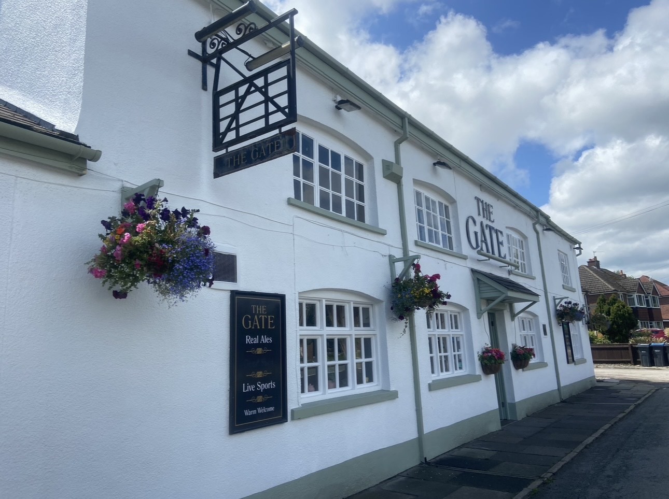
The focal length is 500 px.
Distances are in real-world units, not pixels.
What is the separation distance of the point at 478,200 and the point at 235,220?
329 inches

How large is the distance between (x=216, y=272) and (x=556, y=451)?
23.5ft

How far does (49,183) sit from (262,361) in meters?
2.88

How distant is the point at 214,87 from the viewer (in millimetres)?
5875

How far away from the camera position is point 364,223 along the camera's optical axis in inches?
319

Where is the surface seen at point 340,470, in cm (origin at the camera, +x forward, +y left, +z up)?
(657, -8, -290)

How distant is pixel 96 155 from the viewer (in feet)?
14.6

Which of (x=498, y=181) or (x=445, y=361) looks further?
(x=498, y=181)

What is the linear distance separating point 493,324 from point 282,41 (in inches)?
338

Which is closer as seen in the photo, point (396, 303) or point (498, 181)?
point (396, 303)

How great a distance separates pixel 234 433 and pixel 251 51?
15.7 ft

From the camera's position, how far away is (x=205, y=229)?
4.58 meters

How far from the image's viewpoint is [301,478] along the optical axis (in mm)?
5996

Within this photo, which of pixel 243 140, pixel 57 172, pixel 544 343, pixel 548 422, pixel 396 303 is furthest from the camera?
pixel 544 343

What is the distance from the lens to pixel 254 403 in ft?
18.3

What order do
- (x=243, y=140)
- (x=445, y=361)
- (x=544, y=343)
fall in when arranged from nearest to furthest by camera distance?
(x=243, y=140)
(x=445, y=361)
(x=544, y=343)

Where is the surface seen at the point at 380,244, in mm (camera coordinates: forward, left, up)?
(8367, -775, 87)

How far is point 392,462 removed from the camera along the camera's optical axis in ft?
25.0

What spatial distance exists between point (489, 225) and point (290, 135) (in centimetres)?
930

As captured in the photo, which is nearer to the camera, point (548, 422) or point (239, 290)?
point (239, 290)

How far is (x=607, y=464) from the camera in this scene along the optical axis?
811 centimetres

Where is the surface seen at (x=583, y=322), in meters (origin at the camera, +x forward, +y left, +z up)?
(19.39, -9.63, -2.81)

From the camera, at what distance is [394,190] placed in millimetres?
9148
